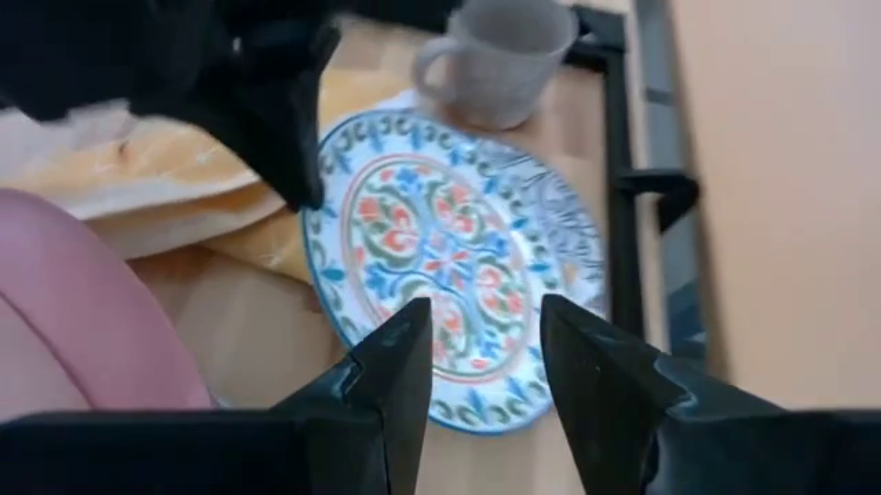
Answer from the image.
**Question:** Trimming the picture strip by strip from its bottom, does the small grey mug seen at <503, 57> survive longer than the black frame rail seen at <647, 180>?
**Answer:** yes

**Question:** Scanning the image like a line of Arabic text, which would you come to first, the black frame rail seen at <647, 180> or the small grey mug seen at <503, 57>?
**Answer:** the black frame rail

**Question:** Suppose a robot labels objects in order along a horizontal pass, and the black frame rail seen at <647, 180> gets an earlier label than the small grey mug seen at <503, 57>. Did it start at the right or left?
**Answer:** right

